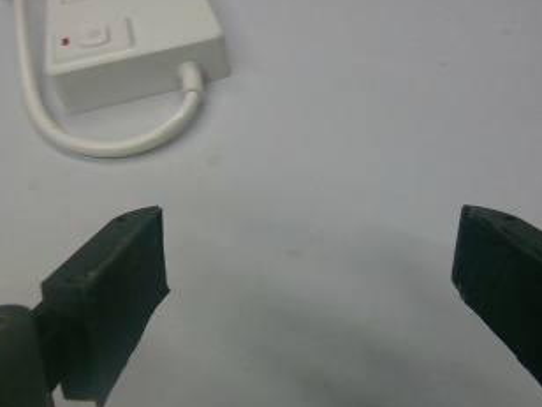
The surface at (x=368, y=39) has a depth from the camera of 21.9 cm.
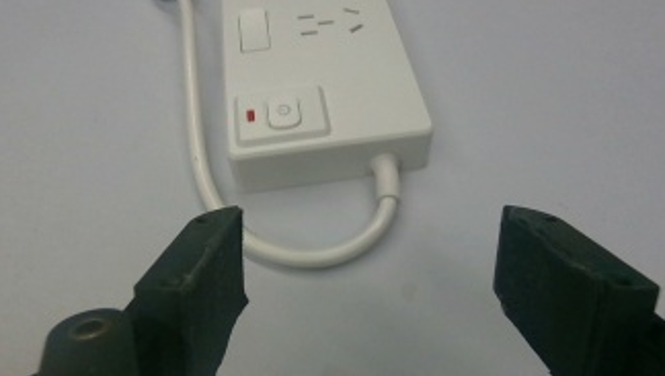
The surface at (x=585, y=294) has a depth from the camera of 7.2 cm.
